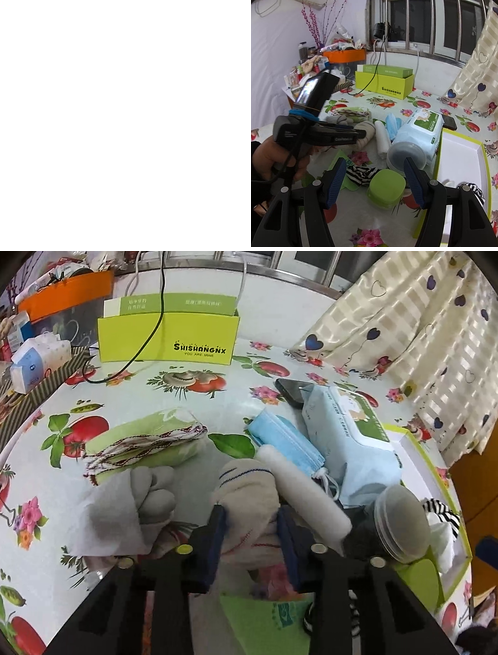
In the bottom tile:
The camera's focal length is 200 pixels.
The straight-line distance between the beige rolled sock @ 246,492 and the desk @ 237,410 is 5.8 inches.
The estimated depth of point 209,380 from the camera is 11.5 inches.
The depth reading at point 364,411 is 7.8 inches.
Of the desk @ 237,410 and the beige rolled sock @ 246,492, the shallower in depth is the beige rolled sock.
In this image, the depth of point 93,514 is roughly 3.4 inches.
